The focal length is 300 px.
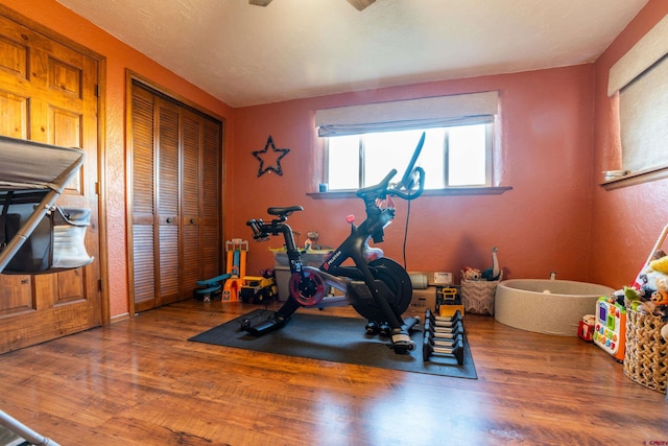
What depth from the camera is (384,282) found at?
2158 mm

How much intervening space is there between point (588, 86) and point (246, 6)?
118 inches

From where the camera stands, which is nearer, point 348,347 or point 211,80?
point 348,347

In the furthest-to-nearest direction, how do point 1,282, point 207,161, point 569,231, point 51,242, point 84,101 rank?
point 207,161
point 569,231
point 84,101
point 1,282
point 51,242

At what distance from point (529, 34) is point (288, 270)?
2.88 meters

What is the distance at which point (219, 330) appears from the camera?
2.25 m

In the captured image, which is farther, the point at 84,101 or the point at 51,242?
the point at 84,101

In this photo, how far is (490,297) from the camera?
8.73ft

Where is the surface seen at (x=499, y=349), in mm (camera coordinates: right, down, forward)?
(1050, 801, 1912)

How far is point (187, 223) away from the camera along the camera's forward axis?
3.27 m

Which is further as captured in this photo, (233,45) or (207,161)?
(207,161)

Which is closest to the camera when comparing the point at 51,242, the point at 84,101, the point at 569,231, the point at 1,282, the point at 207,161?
the point at 51,242

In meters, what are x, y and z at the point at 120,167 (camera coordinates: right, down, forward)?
(-1.76, -0.46, 2.49)

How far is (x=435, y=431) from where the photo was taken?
113 cm

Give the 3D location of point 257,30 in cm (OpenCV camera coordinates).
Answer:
(-60, -149, 234)

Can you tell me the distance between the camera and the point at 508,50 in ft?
8.45

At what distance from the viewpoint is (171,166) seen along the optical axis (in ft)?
10.1

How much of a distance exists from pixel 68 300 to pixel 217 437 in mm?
1821

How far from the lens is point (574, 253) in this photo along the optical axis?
2.80 m

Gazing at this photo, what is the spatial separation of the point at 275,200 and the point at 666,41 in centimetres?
337

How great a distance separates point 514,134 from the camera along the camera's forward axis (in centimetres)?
292

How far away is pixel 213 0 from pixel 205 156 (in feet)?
5.87

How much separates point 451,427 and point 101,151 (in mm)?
2848
